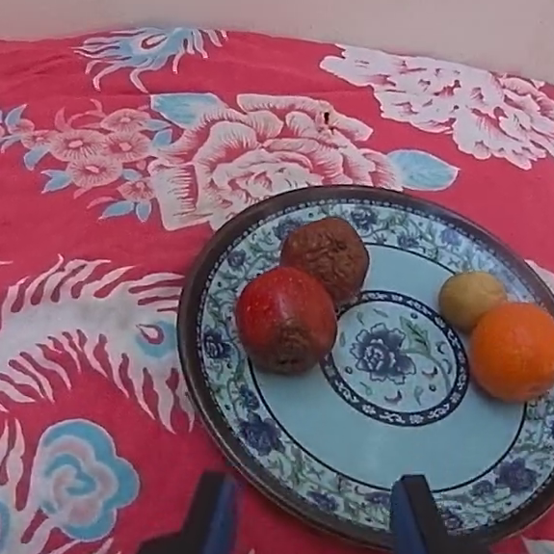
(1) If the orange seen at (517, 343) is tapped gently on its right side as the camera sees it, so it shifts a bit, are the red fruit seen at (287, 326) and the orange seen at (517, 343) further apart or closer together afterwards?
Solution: closer together
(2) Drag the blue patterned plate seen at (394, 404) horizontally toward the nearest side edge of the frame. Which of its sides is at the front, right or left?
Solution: right
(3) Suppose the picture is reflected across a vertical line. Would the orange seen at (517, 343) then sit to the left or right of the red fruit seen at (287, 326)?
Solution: left
